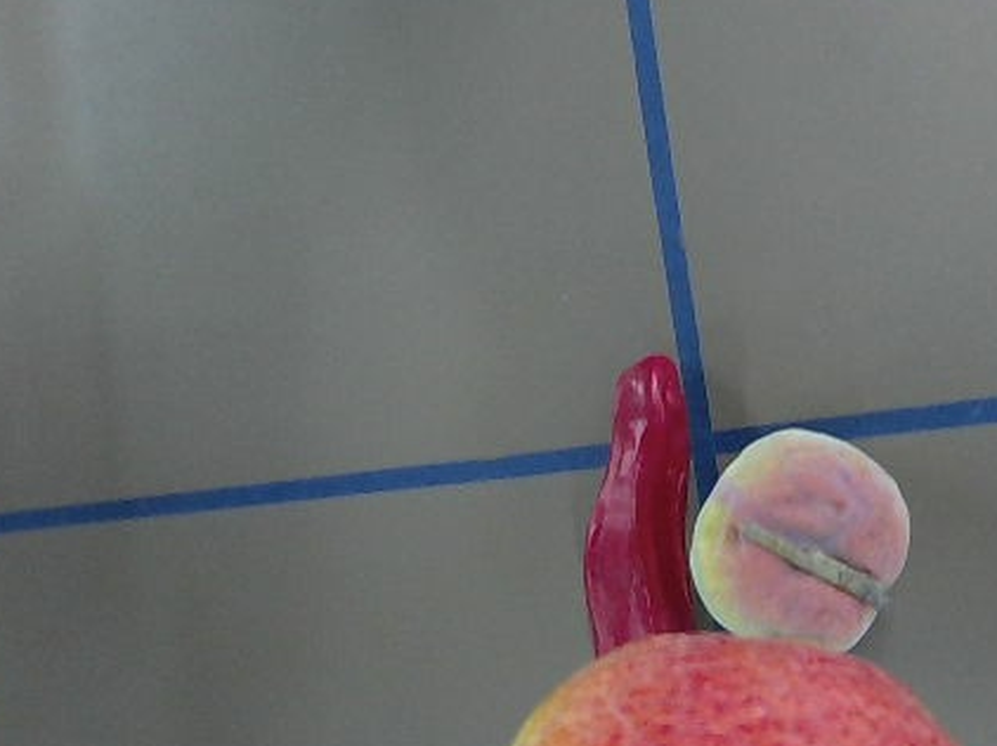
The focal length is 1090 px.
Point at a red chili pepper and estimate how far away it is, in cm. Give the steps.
Location: (639, 593)
Opposite edges: (596, 507), (685, 504)
Apparent size = sqrt((685 - 596)^2 + (507 - 504)^2) = 89 px
Actual size: about 3.6 cm
Distance from the camera = focal length * actual size / apparent size = 1090 * 3.6 / 89 = 44.1 cm
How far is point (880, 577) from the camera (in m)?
0.38
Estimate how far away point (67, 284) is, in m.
0.54
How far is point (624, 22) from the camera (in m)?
0.47
